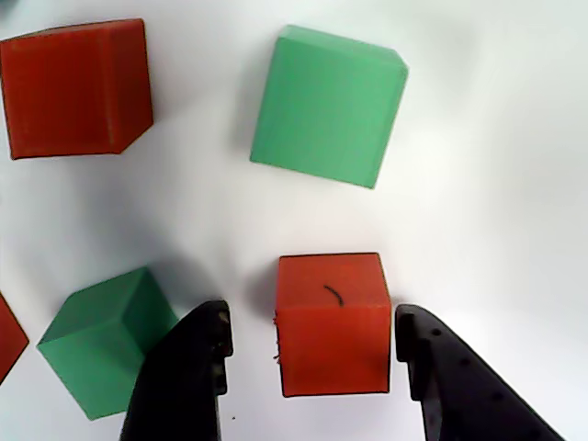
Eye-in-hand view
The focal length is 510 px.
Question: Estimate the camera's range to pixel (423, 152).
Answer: 94 mm

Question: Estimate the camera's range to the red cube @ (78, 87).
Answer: 67 mm

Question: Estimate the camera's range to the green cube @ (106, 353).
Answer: 85 mm

